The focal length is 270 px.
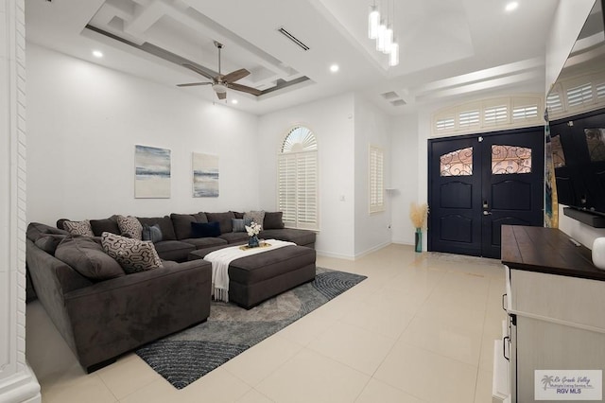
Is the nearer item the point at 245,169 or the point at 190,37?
the point at 190,37

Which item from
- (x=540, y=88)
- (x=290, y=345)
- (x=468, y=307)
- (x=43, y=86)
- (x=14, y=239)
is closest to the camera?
(x=14, y=239)

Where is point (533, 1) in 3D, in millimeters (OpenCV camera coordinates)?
(2359, -2041, 2760)

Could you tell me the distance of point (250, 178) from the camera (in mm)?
6695

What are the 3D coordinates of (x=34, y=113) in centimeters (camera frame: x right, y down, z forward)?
(-363, -120, 366)

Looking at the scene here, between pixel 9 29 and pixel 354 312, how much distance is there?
352 cm

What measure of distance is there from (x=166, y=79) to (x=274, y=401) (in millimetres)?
5151

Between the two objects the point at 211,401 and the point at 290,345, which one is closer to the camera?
the point at 211,401

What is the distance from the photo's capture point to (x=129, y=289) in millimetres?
2160

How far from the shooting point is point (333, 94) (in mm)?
5375

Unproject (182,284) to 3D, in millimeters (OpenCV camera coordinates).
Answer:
(-1098, 759, 2482)

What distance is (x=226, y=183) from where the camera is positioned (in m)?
6.15

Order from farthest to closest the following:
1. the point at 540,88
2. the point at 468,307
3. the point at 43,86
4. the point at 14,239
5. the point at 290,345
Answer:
the point at 540,88, the point at 43,86, the point at 468,307, the point at 290,345, the point at 14,239

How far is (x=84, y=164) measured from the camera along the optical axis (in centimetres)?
412

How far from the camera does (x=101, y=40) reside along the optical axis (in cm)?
364

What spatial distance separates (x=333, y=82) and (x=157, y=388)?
15.6ft

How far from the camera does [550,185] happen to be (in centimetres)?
352

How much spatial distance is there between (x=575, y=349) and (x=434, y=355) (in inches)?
43.8

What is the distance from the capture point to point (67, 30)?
3363mm

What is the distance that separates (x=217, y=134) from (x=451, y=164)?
16.7 ft

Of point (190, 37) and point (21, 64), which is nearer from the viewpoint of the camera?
point (21, 64)

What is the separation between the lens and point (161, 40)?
393 cm

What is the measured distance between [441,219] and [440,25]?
3.72 meters
